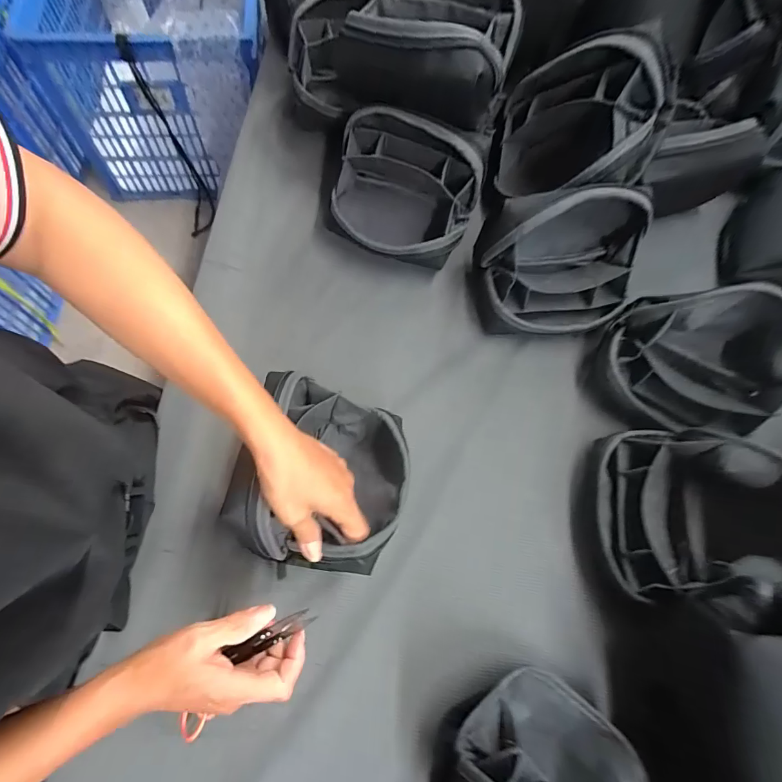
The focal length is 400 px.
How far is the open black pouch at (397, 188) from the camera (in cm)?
46.8
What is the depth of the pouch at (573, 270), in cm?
43.4
